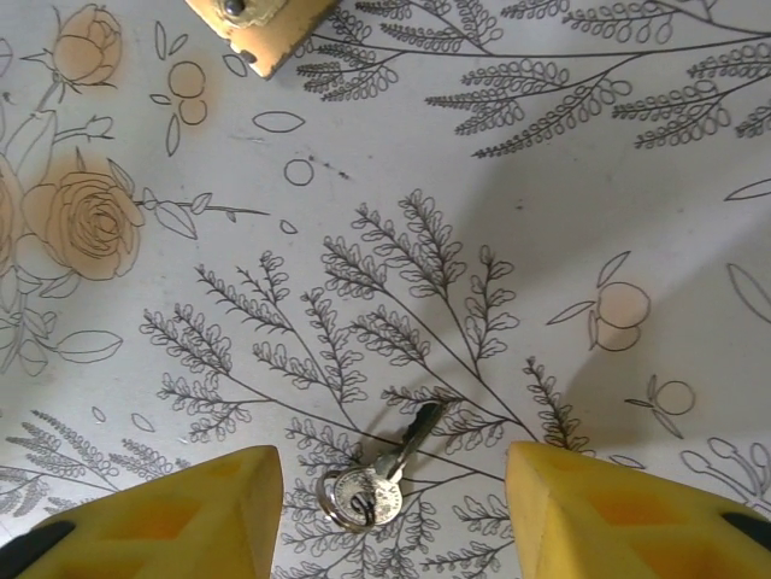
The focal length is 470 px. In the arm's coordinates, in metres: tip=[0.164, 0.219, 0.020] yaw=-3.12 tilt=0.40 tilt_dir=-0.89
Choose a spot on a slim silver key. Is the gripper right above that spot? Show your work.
Slim silver key: at (359, 497)
Where the gripper would land: (405, 448)
Gap right in the picture ≈ -0.010 m
Gap up in the picture ≈ -0.013 m
Picture right, in the arm's axes = (cos(yaw), sin(yaw)) = (cos(-3.12), sin(-3.12)) = (-1.000, -0.022)
Picture up, in the arm's axes = (-sin(yaw), cos(yaw)) = (0.022, -1.000)
Move = gap right × picture right + gap up × picture up = -0.010 × (-1.000, -0.022) + (-0.013) × (0.022, -1.000) = (0.010, 0.013) m
Goal = tip + move = (0.164, 0.219) + (0.010, 0.013) = (0.174, 0.232) m
Length of the move = √(0.010² + 0.013²) = 0.016 m
Lined up (within 0.02 m)? 0.016 < 0.02, so yes
